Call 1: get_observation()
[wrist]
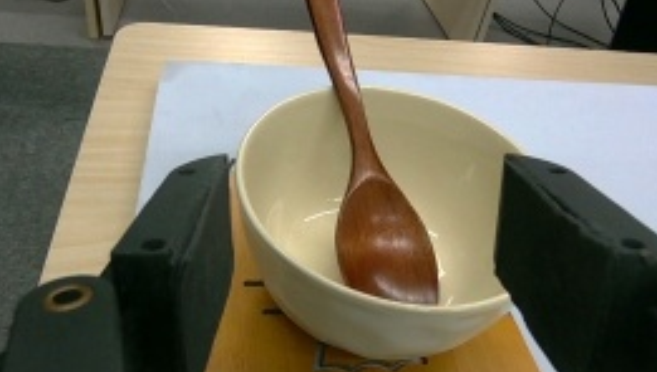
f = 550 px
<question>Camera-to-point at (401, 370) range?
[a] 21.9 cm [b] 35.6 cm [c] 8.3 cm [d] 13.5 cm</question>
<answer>a</answer>
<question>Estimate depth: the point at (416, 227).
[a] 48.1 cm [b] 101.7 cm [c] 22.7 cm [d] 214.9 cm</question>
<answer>c</answer>
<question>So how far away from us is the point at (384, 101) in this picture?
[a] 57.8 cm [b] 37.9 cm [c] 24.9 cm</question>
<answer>c</answer>
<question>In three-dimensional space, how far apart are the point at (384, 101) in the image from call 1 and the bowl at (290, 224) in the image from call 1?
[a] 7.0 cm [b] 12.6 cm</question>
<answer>a</answer>
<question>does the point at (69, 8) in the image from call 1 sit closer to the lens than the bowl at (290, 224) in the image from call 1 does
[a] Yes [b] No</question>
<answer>b</answer>
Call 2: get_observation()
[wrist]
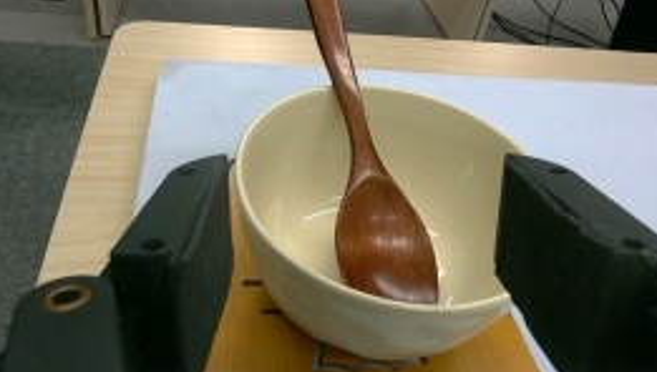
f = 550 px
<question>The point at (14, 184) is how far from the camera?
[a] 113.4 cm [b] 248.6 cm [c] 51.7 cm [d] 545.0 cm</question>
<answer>a</answer>
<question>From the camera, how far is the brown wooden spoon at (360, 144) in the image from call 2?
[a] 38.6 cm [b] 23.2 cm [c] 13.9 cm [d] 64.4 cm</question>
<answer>b</answer>
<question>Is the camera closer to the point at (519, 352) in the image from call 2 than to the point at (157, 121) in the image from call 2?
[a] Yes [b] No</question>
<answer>a</answer>
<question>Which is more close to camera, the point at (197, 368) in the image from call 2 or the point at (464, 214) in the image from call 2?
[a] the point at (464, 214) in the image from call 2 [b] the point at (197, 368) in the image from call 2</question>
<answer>b</answer>
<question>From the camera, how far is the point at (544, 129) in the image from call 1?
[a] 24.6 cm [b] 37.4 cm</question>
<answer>b</answer>
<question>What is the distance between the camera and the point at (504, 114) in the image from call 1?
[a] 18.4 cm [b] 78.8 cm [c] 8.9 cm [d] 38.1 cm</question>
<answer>d</answer>
